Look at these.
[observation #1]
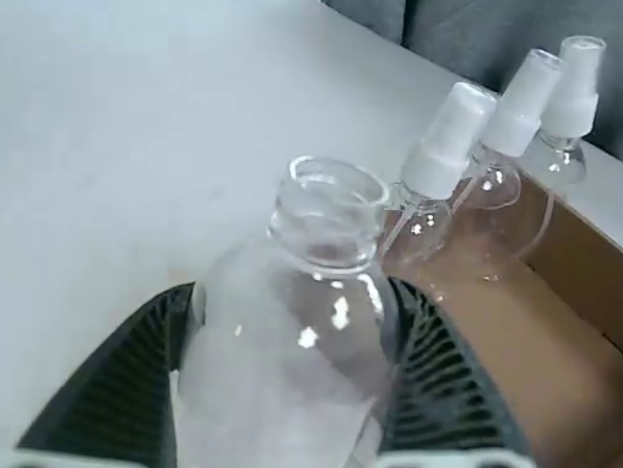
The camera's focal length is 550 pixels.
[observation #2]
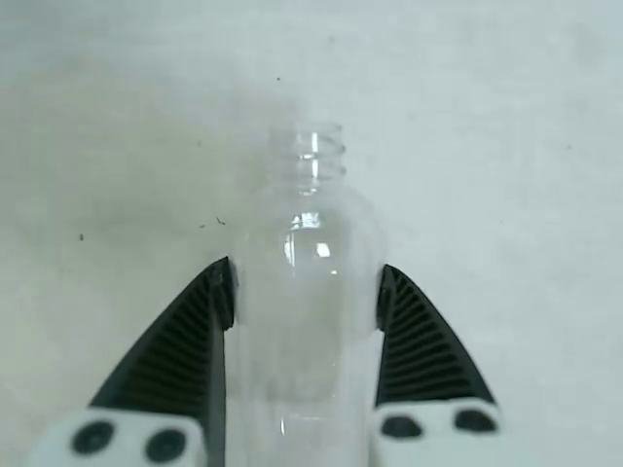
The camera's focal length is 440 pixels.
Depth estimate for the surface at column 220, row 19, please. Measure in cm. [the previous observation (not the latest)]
Around 56.4 centimetres.
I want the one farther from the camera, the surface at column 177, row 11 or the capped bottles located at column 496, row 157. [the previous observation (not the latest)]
It would be the surface at column 177, row 11.
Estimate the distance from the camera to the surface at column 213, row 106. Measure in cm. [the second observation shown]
Close to 13.1 centimetres.
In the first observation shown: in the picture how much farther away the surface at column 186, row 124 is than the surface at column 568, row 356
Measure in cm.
11.4 centimetres behind.
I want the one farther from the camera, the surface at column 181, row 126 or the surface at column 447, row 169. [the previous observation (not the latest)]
That's the surface at column 181, row 126.
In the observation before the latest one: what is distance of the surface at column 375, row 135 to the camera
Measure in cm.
Roughly 46.0 centimetres.
